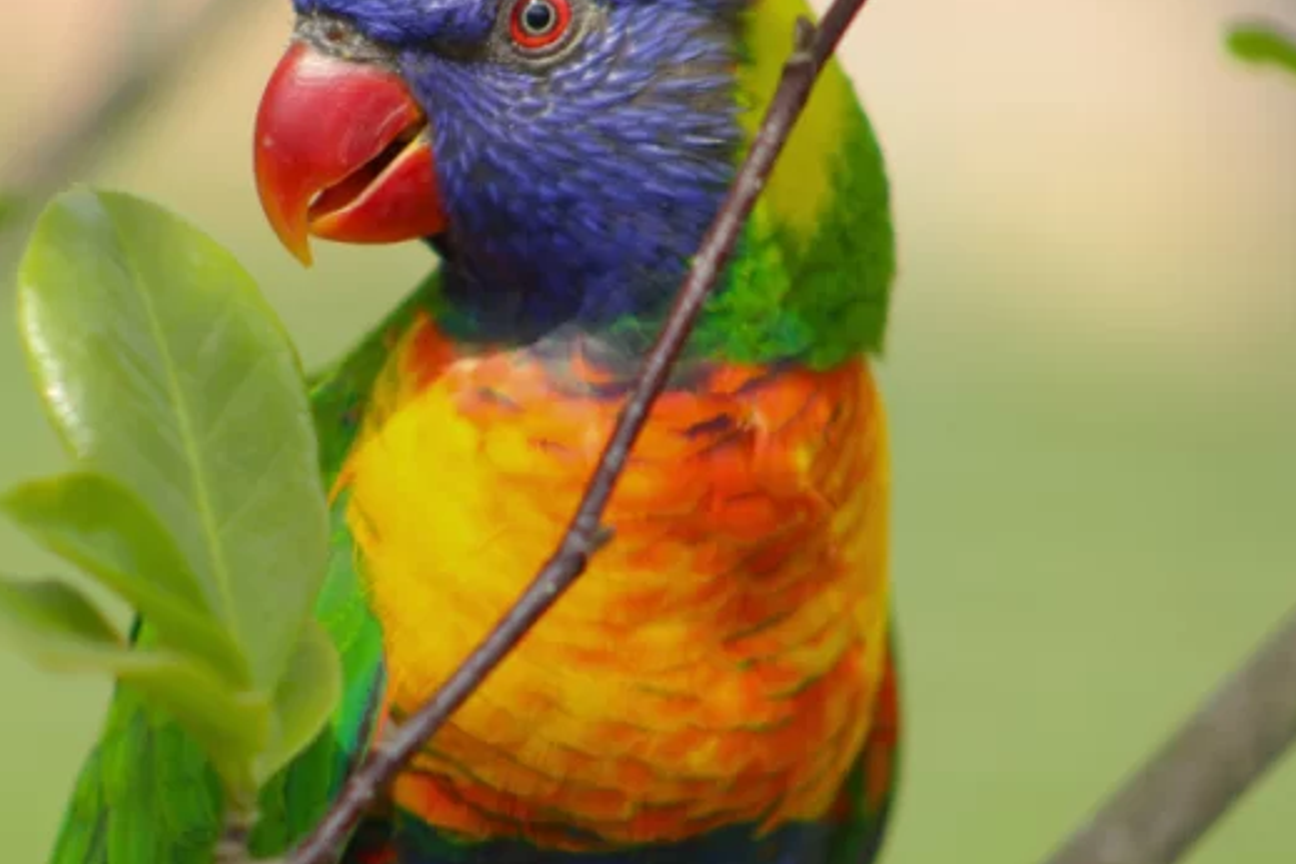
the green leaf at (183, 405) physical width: 3 centimetres
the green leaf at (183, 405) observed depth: 35 centimetres
